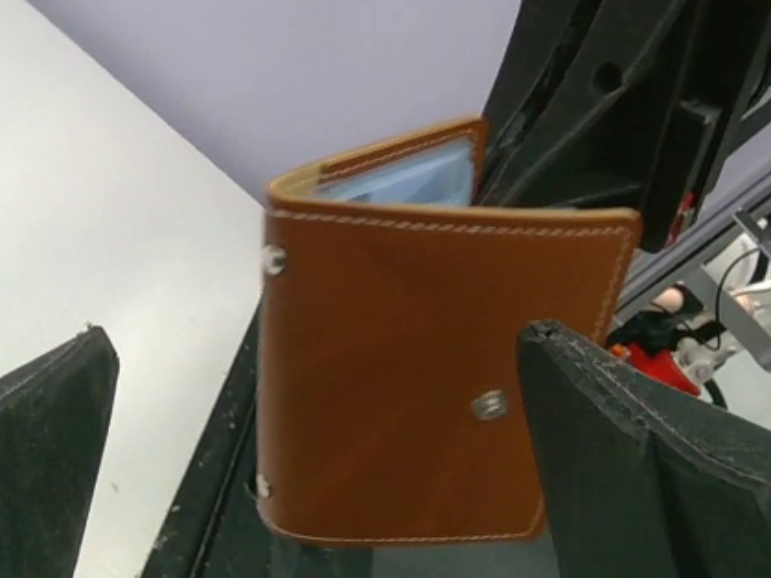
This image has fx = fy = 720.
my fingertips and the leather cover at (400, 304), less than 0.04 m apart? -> yes
